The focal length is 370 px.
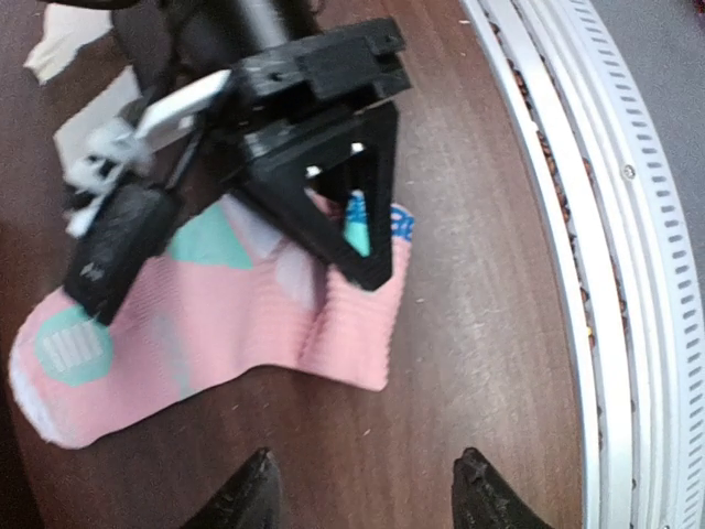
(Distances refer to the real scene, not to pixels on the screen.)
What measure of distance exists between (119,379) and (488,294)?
0.710 ft

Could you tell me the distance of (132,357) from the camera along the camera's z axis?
183 millimetres

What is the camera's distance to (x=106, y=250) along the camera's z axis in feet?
0.321

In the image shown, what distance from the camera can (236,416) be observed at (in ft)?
0.603

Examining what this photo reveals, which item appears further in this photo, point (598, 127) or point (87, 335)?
point (598, 127)

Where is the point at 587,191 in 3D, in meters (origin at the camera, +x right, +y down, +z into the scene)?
(0.145, -0.054, 0.204)

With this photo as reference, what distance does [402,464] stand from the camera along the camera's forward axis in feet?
0.604

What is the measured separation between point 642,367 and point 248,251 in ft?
0.836

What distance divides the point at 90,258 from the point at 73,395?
0.136m

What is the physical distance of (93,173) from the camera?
0.089 metres

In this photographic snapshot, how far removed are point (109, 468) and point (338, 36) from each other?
0.260m

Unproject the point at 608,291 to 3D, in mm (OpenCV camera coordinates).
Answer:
(155, 10, 198)

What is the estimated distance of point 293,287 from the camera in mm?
182

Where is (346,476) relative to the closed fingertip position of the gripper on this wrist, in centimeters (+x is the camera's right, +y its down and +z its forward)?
(-1.0, 5.7, 8.9)

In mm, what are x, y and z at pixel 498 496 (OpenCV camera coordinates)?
(29, 47, 66)

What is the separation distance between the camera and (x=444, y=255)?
0.647 feet

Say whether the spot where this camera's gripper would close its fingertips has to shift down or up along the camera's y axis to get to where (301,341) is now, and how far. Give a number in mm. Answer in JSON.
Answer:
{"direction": "up", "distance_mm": 21}

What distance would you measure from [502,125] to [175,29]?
0.188 m

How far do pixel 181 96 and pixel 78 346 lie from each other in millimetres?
164

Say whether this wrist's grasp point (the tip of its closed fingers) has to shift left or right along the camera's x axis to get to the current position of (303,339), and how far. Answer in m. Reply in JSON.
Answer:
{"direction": "left", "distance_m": 0.030}

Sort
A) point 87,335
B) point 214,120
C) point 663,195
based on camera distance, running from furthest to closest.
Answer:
point 663,195 → point 87,335 → point 214,120

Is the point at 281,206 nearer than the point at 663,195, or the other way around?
the point at 281,206

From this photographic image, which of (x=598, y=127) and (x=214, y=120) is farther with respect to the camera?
(x=598, y=127)

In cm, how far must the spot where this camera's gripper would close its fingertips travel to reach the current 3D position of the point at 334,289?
8.7

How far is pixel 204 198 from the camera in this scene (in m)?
0.196

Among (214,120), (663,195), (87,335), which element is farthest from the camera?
(663,195)

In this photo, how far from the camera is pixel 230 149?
0.399 ft
